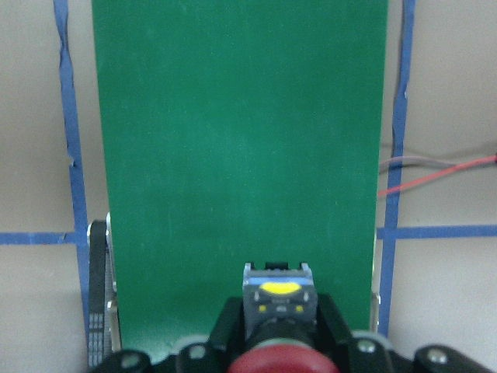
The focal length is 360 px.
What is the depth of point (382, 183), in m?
0.274
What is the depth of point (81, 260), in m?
0.282
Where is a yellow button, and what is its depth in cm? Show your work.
Position in the image: (275, 287)
Opposite edges: (260, 288), (300, 288)
Size in the image = 300 - 260 = 40 px
Actual size ≈ 1.6 cm
Distance from the camera = focal length * actual size / size in the image = 360 * 1.6 / 40 = 14.4 cm
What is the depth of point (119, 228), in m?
0.201
